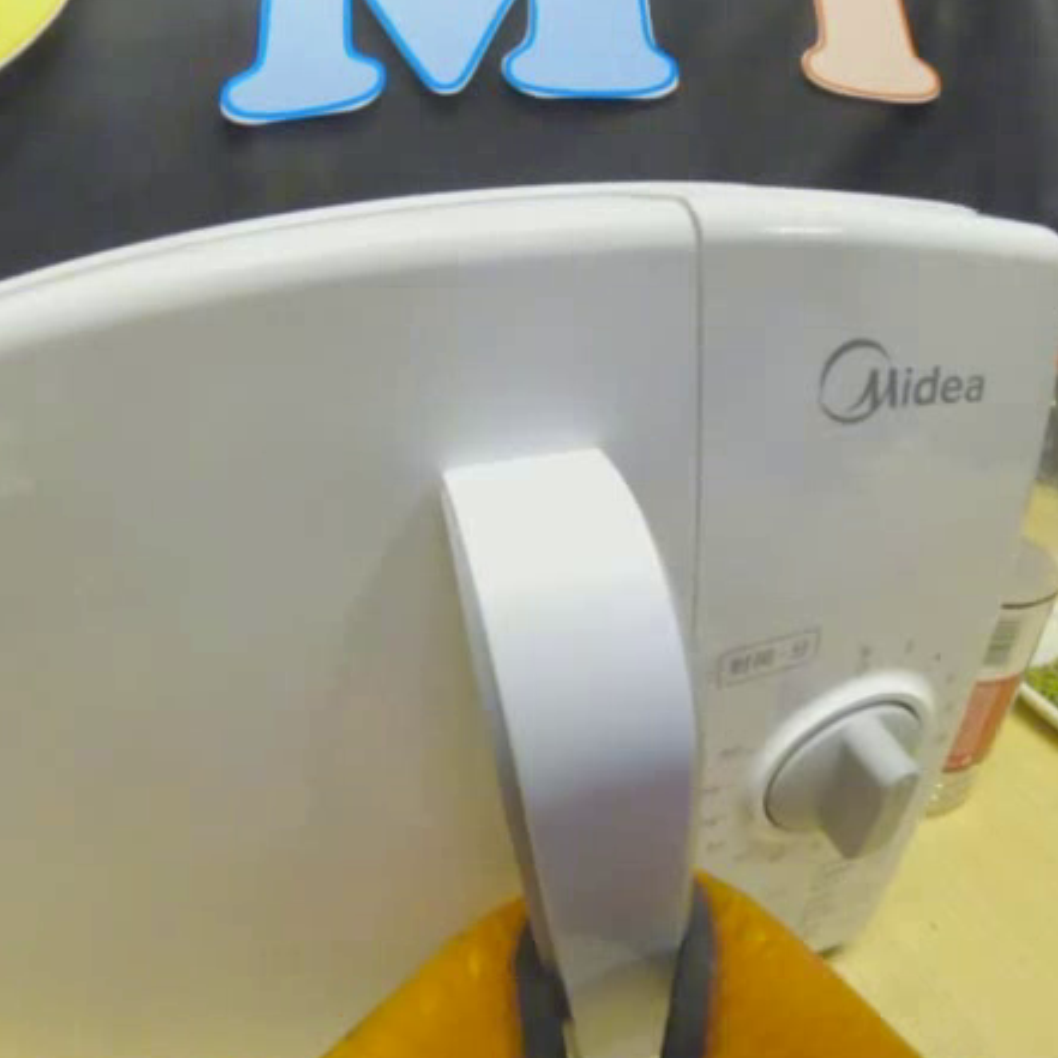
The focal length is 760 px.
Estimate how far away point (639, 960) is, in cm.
11.0
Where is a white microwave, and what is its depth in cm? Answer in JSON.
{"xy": [157, 672], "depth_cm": 9.5}
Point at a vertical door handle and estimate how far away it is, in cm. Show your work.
Position in the image: (564, 672)
Endpoints: (502, 774), (695, 733)
Size in pixels = √((695 - 502)² + (774 - 733)²) = 197 px
Physical size ≈ 2.3 cm
Depth = focal length × physical size / size in pixels = 760 × 2.3 / 197 = 8.9 cm
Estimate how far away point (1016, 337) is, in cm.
11.4
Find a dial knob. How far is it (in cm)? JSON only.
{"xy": [848, 776], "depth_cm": 14.8}
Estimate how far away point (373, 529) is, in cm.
9.6
